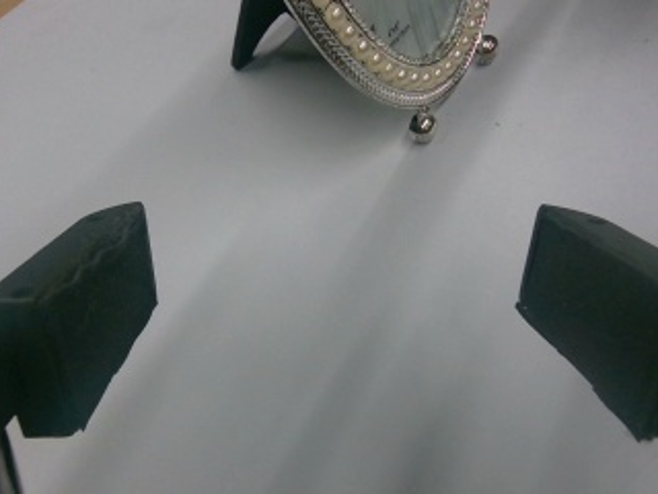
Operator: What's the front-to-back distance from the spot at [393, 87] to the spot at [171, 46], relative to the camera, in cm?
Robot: 9.3 cm more distance.
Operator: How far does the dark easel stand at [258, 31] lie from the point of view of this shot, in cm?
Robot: 23.0 cm or so.
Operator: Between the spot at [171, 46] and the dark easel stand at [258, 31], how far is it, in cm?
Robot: 6.7 cm
